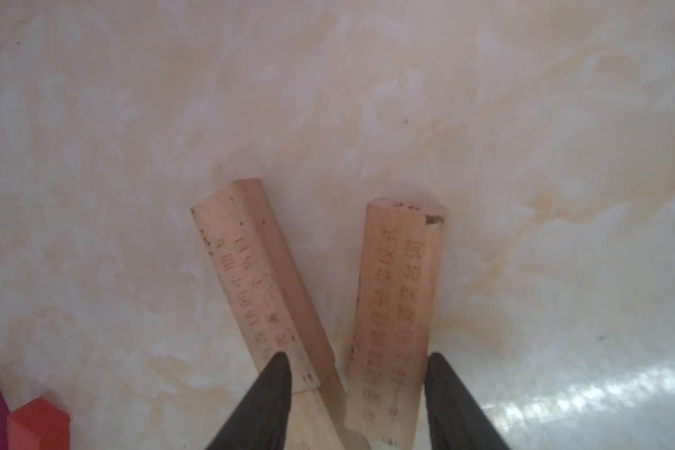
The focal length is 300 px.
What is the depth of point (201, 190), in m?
0.13
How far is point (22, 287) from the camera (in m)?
0.18
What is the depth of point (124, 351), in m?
0.16
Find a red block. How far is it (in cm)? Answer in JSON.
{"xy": [37, 422], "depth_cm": 17.3}
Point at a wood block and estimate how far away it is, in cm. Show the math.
Position in the image: (404, 228)
Edges: (378, 439), (407, 203)
Span in the image = √((407 − 378)² + (439 − 203)²) = 238 px
True span ≈ 7.2 cm
Depth = focal length × true span ÷ span in the image = 300 × 7.2 ÷ 238 = 9.1 cm
